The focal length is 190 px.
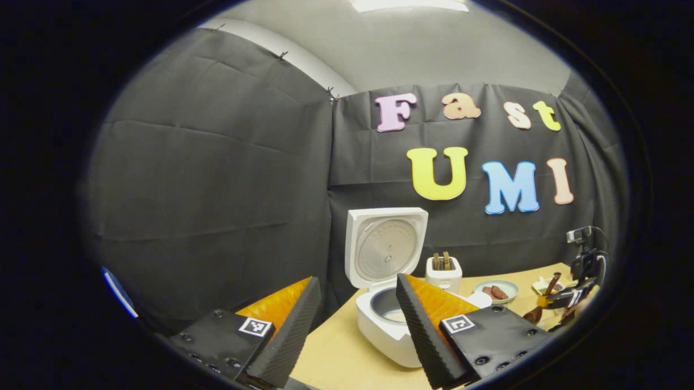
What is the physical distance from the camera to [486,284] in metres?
0.537

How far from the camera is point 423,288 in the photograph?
0.104 meters

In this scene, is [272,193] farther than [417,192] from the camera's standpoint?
No

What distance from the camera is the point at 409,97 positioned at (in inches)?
42.06

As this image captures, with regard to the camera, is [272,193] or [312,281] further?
[272,193]

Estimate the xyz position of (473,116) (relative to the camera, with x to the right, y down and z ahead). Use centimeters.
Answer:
(77.8, -56.7, 81.7)

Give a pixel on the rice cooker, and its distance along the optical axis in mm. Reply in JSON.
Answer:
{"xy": [388, 327], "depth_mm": 294}

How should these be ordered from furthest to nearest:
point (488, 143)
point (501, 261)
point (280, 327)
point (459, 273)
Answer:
point (488, 143), point (501, 261), point (459, 273), point (280, 327)

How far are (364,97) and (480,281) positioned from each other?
63.26 inches

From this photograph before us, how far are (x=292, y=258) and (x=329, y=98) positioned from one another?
140.3cm

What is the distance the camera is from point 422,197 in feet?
3.107

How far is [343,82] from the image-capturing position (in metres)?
2.610

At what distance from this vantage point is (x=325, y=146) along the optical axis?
125.6 centimetres

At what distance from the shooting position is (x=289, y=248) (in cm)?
88.5

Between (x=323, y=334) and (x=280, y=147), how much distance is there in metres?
0.976

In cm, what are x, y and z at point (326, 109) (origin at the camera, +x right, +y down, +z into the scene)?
(-17.1, -77.7, 129.3)

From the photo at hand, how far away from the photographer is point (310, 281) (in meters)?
0.127

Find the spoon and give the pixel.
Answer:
(537, 313)

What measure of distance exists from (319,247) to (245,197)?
0.588 meters
